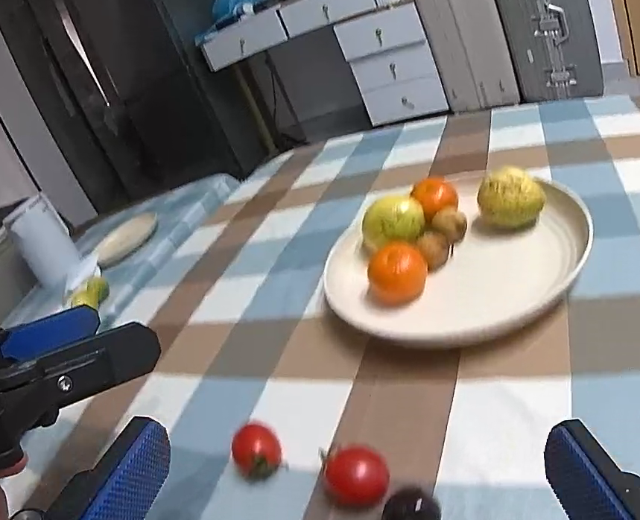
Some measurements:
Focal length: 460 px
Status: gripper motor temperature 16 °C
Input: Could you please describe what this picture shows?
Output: A gripper with blue pads reaches over a table with a checked cloth, where a plate of fruit sits behind some small round red items, with drawers and a dark cabinet-like unit in the background.
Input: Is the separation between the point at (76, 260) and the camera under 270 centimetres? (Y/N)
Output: Y.
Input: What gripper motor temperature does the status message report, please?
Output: The reported gripper motor temperature is 16 °C.
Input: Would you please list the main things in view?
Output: Fruit, plate, tomatoes, checked tablecloth, drawers, gripper parts
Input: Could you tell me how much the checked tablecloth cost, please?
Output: I'm sorry, but I can't tell its price from a photo.
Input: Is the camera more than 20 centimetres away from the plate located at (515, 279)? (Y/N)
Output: Y.
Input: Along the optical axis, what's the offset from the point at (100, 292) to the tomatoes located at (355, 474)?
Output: -71.8 centimetres.
